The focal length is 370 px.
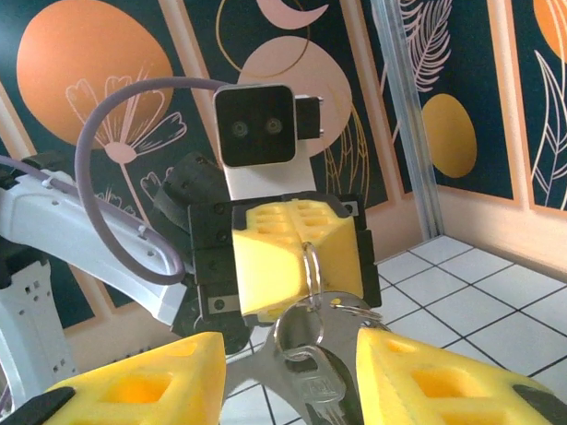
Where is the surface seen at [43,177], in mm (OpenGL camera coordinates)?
(-217, 32, -327)

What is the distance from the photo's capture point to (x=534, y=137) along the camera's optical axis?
566 mm

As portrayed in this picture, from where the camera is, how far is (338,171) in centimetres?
82.7

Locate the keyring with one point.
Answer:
[309, 259]

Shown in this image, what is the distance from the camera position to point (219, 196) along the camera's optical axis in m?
0.273

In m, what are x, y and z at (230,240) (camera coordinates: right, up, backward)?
(-0.028, -0.015, -0.198)

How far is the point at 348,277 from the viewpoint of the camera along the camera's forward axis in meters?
0.139

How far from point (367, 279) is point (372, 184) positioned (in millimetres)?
681

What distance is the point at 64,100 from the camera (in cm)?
66.2

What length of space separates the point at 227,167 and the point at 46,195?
206mm

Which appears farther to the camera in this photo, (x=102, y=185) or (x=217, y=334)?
(x=102, y=185)

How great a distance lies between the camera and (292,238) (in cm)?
13.7

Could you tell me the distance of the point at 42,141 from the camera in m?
0.667

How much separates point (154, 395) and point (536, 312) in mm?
622

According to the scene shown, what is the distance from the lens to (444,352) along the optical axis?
7.5cm

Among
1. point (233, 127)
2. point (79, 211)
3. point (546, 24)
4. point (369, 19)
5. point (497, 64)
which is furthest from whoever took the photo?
point (369, 19)

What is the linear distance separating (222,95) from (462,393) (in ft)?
0.546

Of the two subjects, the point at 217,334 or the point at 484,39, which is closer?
the point at 217,334
